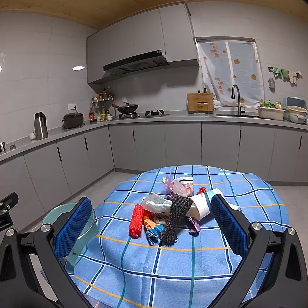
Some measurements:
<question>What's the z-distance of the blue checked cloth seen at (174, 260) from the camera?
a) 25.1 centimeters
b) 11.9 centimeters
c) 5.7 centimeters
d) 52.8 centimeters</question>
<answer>a</answer>
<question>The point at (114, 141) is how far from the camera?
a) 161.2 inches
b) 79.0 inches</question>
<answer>b</answer>
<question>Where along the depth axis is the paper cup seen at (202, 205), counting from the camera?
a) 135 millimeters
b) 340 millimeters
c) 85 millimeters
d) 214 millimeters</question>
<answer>b</answer>
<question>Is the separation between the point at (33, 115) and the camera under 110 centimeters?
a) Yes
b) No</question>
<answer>b</answer>
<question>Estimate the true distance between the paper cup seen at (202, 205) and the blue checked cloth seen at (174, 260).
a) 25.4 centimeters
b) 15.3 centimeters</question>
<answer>b</answer>
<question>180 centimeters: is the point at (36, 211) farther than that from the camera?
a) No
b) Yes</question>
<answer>a</answer>
